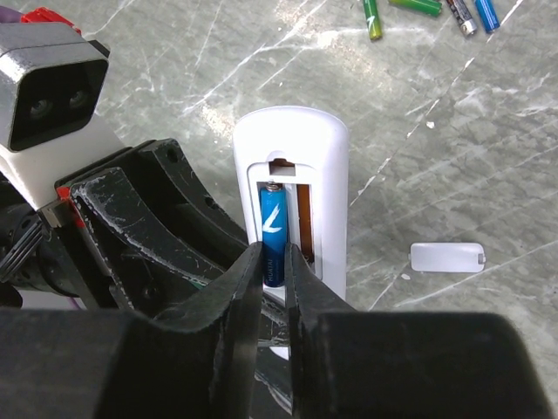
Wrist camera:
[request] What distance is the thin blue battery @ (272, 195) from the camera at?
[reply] ~13.7 cm.
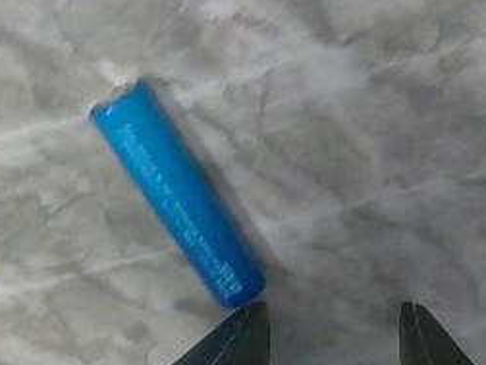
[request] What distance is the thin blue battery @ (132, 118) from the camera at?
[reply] ~12.8 cm.
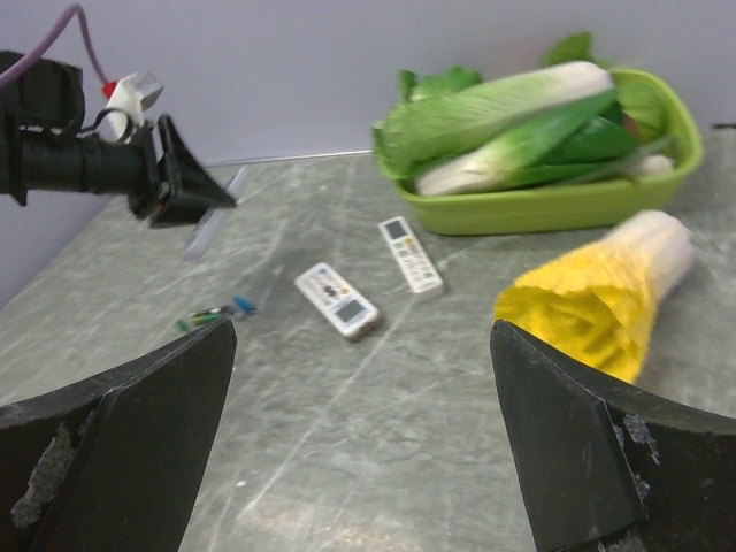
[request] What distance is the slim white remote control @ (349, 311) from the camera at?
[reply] ~52.5 cm.
